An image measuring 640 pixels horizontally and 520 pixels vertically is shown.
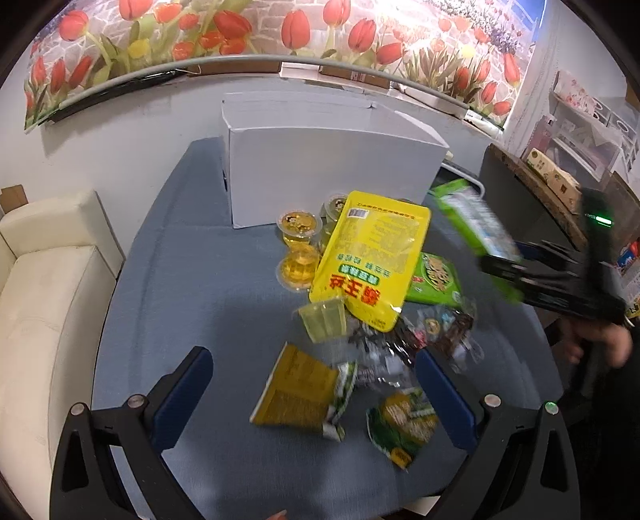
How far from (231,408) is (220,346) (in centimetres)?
5.2

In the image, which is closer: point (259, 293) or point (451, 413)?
point (451, 413)

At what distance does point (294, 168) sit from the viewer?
231mm

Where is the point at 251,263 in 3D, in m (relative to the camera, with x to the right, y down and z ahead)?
(-0.065, -0.013, 0.242)

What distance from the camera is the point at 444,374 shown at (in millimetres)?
83

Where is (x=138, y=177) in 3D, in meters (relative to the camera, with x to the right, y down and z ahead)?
(-0.486, -0.274, 0.506)

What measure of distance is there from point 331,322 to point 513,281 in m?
0.166

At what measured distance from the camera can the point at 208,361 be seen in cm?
10.1

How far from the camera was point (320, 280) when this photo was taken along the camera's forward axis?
0.221 meters

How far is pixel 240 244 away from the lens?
256 millimetres

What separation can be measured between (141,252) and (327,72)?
0.693 m

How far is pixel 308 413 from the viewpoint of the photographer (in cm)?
14.8

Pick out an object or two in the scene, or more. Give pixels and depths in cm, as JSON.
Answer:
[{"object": "desk", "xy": [208, 280], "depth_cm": 22.2}, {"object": "white box", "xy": [332, 168], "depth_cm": 24.8}]

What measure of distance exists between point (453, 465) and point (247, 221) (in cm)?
32.8

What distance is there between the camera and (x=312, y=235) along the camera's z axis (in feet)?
0.789

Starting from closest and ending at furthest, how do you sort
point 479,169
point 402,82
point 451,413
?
point 451,413
point 402,82
point 479,169

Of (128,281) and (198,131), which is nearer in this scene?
(128,281)

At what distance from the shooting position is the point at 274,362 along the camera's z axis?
0.187 meters
